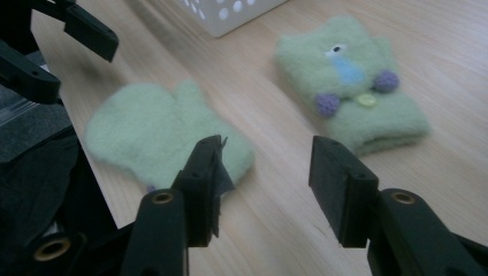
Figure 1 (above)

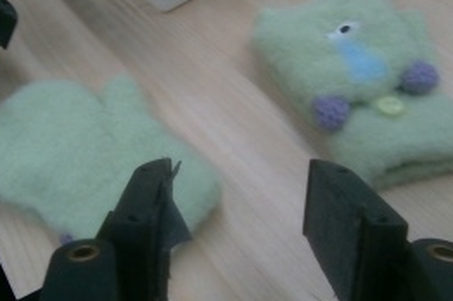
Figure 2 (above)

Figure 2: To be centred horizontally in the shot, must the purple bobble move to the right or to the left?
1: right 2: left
2: left
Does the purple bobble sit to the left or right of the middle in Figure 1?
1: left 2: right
2: right
